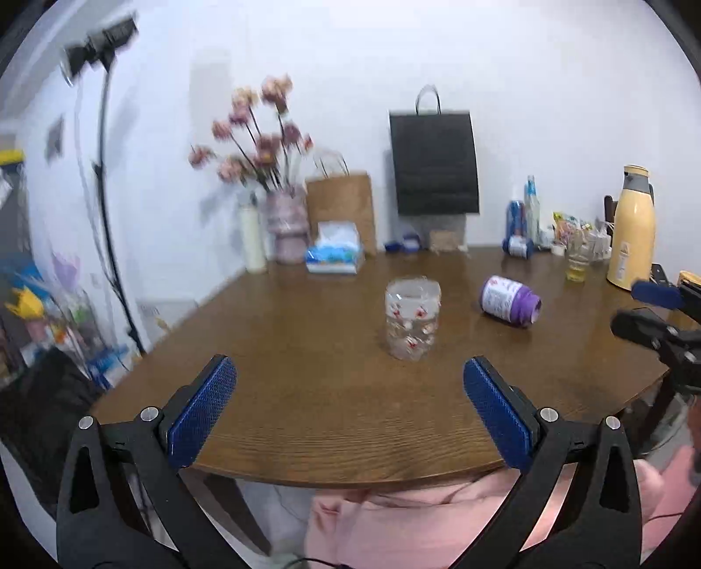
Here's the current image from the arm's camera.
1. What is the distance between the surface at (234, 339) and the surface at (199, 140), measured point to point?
Approx. 0.842 m
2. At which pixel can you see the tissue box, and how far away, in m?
(334, 254), 0.676 m
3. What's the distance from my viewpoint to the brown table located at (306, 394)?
Approx. 0.276 m
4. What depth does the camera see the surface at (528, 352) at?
Approx. 0.294 m
